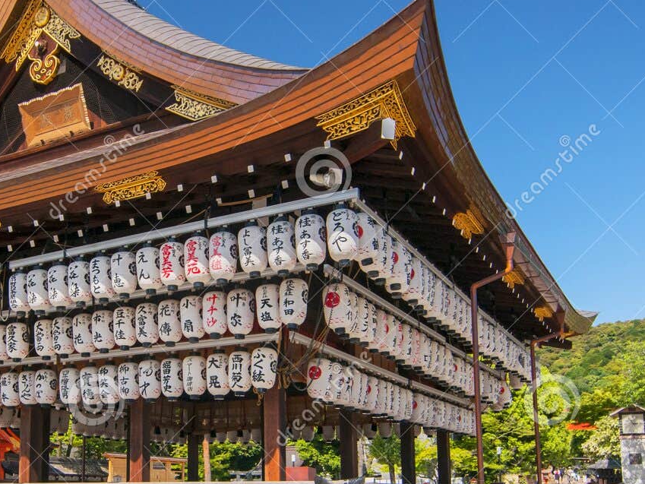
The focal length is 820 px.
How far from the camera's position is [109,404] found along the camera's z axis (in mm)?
13018

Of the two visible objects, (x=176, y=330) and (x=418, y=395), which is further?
(x=418, y=395)

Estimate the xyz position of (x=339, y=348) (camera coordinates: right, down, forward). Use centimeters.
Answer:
(24, 158, 1220)

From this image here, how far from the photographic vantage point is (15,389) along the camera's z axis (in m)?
13.1

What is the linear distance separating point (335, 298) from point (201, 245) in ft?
6.25

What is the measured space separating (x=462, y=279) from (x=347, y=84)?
851cm

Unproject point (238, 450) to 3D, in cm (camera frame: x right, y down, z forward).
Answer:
(-413, 1040, 4001)

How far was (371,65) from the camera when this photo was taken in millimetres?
9024

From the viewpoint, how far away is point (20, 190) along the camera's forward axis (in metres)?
11.6

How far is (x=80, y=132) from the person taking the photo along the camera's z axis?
528 inches

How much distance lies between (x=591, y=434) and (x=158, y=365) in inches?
1506

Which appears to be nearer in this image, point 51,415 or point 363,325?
point 363,325

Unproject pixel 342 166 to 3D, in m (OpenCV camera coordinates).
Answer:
(0.22, -0.91, 10.11)

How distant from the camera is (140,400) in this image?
39.4 feet

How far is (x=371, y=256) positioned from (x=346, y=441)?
4803 millimetres

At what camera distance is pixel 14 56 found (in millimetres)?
14188

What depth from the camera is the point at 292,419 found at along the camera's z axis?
14024 mm

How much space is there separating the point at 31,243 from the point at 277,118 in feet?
18.5

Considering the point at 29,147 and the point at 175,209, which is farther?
the point at 29,147

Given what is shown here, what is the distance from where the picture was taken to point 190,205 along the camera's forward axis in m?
11.7

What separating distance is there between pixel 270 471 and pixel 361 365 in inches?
104
